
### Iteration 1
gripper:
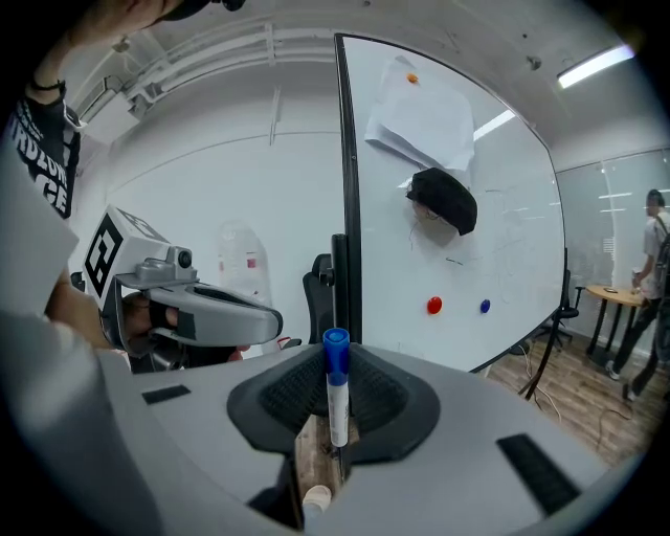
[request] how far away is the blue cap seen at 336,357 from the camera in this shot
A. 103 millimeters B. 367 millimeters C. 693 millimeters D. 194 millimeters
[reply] A. 103 millimeters

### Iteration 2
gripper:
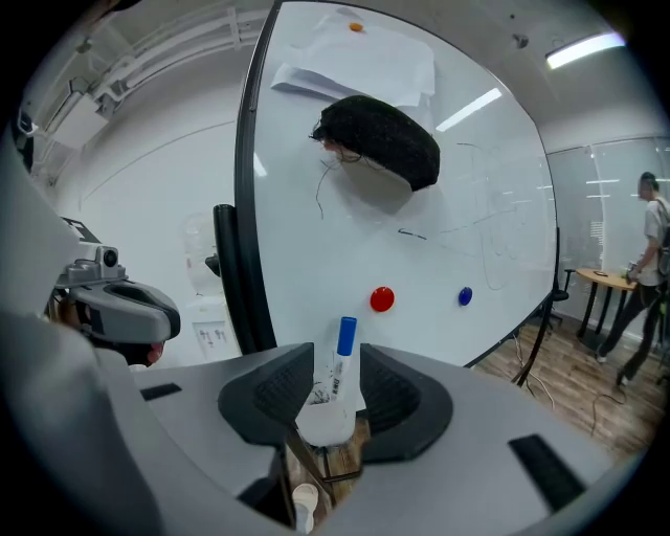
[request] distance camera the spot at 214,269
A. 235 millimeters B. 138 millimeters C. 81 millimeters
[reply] B. 138 millimeters
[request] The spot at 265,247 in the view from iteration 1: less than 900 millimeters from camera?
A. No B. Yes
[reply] A. No
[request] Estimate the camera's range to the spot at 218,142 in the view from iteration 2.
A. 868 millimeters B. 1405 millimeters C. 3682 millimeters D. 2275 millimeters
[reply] A. 868 millimeters
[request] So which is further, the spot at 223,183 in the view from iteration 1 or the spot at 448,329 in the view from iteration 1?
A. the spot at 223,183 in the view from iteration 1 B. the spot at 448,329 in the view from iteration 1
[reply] A. the spot at 223,183 in the view from iteration 1
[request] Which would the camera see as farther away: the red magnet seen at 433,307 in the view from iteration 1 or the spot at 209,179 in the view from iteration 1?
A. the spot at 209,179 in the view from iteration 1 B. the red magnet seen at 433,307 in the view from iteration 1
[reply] A. the spot at 209,179 in the view from iteration 1
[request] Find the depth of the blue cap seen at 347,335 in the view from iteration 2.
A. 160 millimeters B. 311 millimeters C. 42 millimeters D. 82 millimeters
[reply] A. 160 millimeters
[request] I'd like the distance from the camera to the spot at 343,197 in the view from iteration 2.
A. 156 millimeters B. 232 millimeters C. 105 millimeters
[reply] A. 156 millimeters
